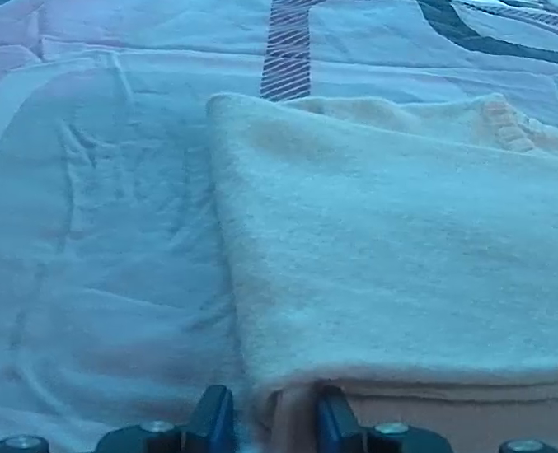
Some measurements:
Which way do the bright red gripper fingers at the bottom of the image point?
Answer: The gripper fingers are dark, not bright red; they point upward.
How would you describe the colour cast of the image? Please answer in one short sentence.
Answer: The image has a pronounced blue cast.
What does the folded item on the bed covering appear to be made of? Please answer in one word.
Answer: Fabric
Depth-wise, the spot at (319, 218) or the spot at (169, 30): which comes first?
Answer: The spot at (319, 218) sits closer.
